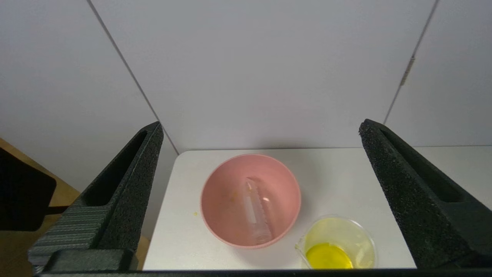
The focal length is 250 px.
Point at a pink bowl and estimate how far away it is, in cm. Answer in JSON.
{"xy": [219, 199], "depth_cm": 41.6}
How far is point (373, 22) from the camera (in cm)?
28.7
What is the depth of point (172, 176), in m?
0.51
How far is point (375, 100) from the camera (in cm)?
38.1
